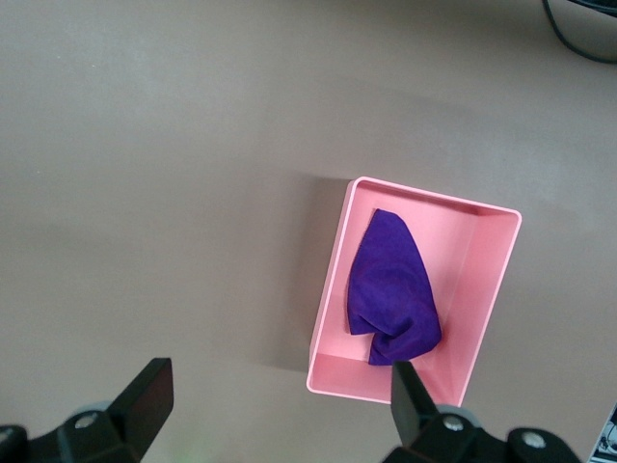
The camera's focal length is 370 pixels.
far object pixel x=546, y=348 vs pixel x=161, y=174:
Pixel x=546, y=348.
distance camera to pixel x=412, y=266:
599 mm.
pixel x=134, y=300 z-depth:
608 mm.
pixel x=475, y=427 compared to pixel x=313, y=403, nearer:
Pixel x=475, y=427.
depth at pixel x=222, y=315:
621 mm.
